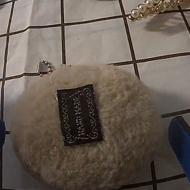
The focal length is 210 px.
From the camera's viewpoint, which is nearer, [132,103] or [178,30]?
[132,103]

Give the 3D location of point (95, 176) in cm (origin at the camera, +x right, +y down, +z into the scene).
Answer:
(0.0, 3.5, 8.5)

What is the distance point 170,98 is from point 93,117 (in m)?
0.06

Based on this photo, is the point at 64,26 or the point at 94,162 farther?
the point at 64,26

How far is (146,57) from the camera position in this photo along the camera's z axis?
13.5 centimetres

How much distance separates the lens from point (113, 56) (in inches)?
5.41

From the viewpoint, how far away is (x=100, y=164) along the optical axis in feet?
0.27

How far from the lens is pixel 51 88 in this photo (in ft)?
0.30

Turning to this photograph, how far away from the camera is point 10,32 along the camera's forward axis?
15.3 cm

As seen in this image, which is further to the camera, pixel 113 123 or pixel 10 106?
pixel 10 106

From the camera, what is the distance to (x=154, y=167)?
11.3 centimetres

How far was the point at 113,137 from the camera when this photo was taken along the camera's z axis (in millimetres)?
84

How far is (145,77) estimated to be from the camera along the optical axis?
0.13 m

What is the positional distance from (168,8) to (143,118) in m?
0.10

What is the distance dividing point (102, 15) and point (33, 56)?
60 mm

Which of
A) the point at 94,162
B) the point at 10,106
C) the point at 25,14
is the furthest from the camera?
the point at 25,14

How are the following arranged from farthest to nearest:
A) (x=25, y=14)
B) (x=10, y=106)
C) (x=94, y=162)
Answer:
(x=25, y=14), (x=10, y=106), (x=94, y=162)

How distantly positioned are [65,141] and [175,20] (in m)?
0.12

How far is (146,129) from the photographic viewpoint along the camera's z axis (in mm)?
88

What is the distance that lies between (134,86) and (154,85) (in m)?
0.04

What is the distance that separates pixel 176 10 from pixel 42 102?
123 millimetres

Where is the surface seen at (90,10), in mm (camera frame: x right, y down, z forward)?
(-3, -65, 151)

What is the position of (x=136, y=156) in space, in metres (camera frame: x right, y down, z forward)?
(0.018, 0.027, 0.086)
